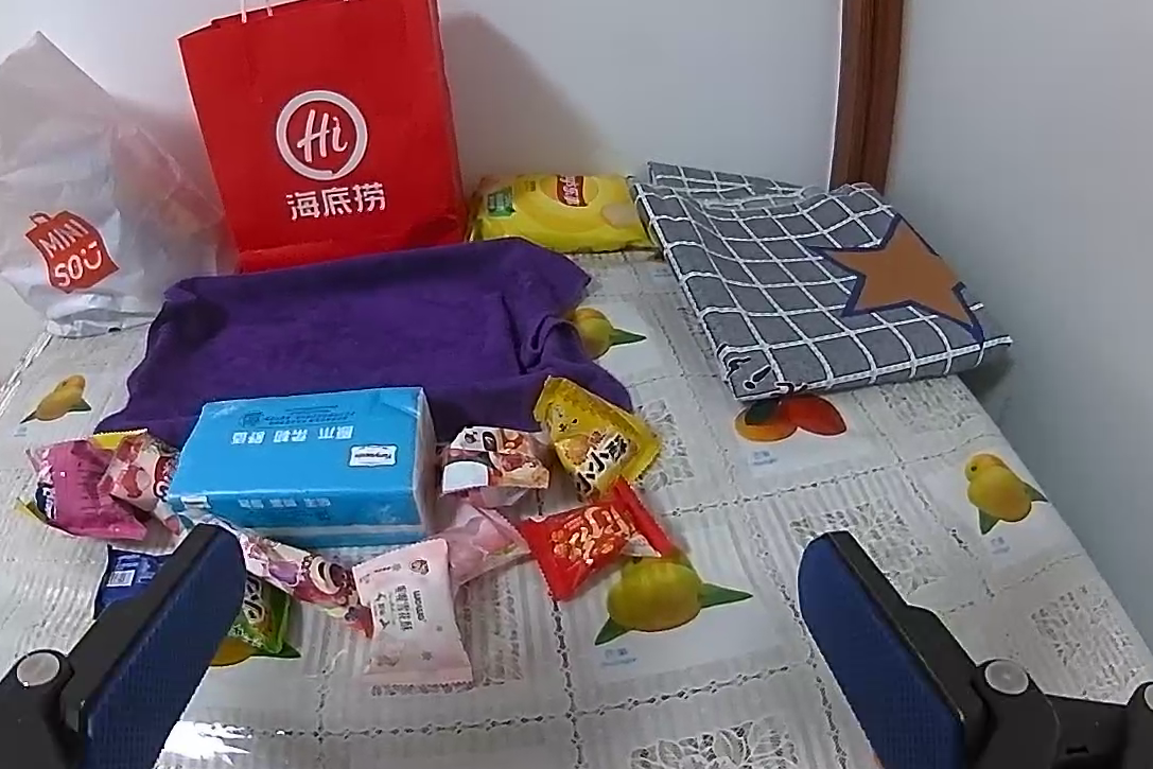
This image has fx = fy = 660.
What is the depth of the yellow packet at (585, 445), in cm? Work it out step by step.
Physical size ≈ 4.9 cm
Opposite edges: (571, 473), (609, 402)
Apparent size = √((609 - 571)² + (473 - 402)²) = 81 px
Depth = focal length × physical size / apparent size = 660 × 4.9 / 81 = 39.9 cm
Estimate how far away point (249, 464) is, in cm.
35.4
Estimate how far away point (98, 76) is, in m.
0.567
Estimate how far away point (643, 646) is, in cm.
30.4
